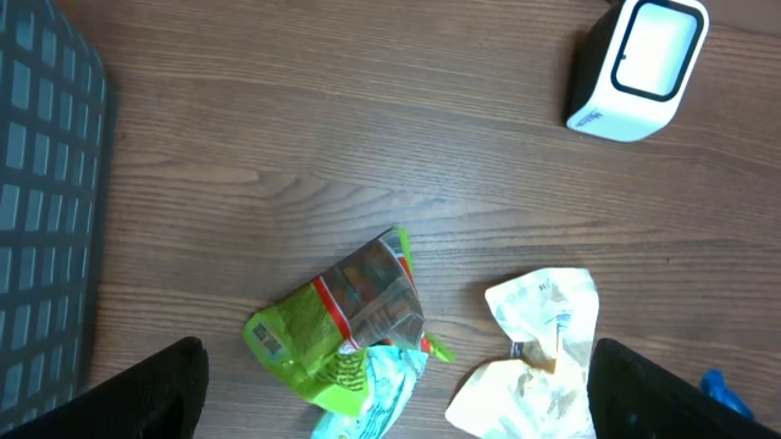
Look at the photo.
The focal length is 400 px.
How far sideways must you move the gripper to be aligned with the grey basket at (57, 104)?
left by 233 mm

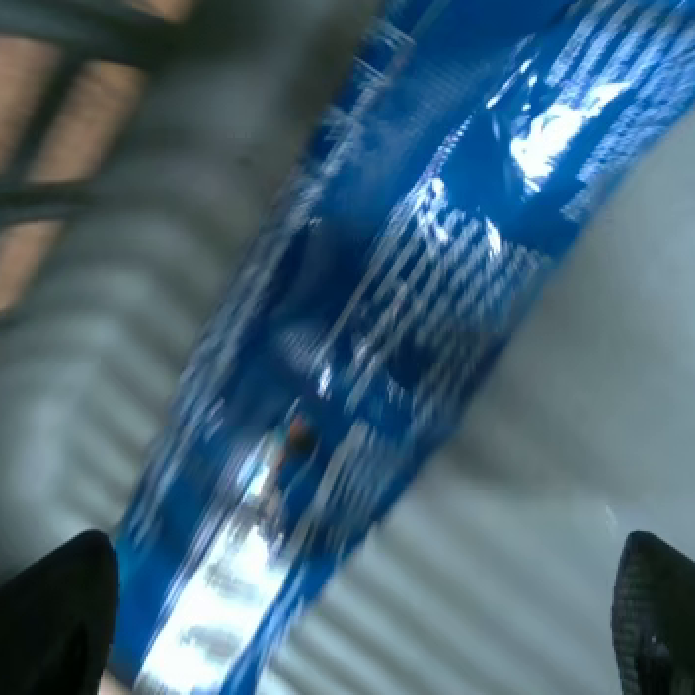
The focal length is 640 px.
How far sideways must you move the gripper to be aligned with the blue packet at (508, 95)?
right by 29 mm

